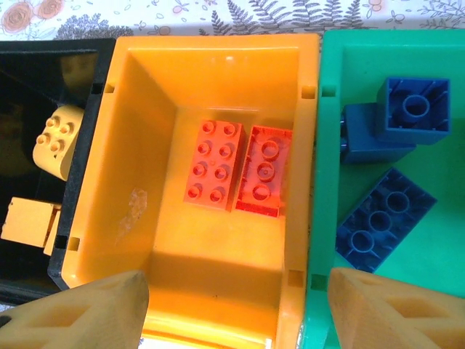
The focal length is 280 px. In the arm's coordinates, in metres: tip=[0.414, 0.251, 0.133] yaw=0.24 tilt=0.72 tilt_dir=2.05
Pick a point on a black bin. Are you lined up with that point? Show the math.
Black bin: at (29, 94)
Going straight down, the gripper lands at: (269, 265)
Gap right in the picture: about -0.191 m
Gap up in the picture: about 0.138 m
Picture right, in the arm's axes = (cos(yaw), sin(yaw)) = (cos(0.24), sin(0.24)) = (0.971, 0.238)
Picture up, in the arm's axes = (-sin(yaw), cos(yaw)) = (-0.238, 0.971)
Move = gap right * picture right + gap up * picture up = -0.191 * (0.971, 0.238) + 0.138 * (-0.238, 0.971) = (-0.218, 0.089) m
Target = tip + move = (0.414, 0.251) + (-0.218, 0.089) = (0.196, 0.340) m
Distance to move = sqrt((-0.218)^2 + 0.089^2) = 0.235 m
Lined up (within 0.02 m)? 0.235 >= 0.02, so no
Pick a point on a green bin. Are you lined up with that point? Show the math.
Green bin: at (436, 218)
Going straight down, the gripper lands at: (269, 265)
Gap right in the picture: about 0.111 m
Gap up in the picture: about 0.028 m
Picture right, in the arm's axes = (cos(yaw), sin(yaw)) = (cos(0.24), sin(0.24)) = (0.971, 0.238)
Picture up, in the arm's axes = (-sin(yaw), cos(yaw)) = (-0.238, 0.971)
Move = gap right * picture right + gap up * picture up = 0.111 * (0.971, 0.238) + 0.028 * (-0.238, 0.971) = (0.101, 0.054) m
Target = tip + move = (0.414, 0.251) + (0.101, 0.054) = (0.515, 0.305) m
Distance to move = sqrt(0.101^2 + 0.054^2) = 0.115 m
Lined up (within 0.02 m)? 0.115 >= 0.02, so no
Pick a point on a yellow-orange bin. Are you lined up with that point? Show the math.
Yellow-orange bin: at (145, 145)
Going straight down, the gripper lands at: (269, 265)
Gap right in the picture: about -0.077 m
Gap up in the picture: about 0.081 m
Picture right, in the arm's axes = (cos(yaw), sin(yaw)) = (cos(0.24), sin(0.24)) = (0.971, 0.238)
Picture up, in the arm's axes = (-sin(yaw), cos(yaw)) = (-0.238, 0.971)
Move = gap right * picture right + gap up * picture up = -0.077 * (0.971, 0.238) + 0.081 * (-0.238, 0.971) = (-0.094, 0.060) m
Target = tip + move = (0.414, 0.251) + (-0.094, 0.060) = (0.320, 0.311) m
Distance to move = sqrt((-0.094)^2 + 0.060^2) = 0.112 m
Lined up (within 0.02 m)? 0.112 >= 0.02, so no
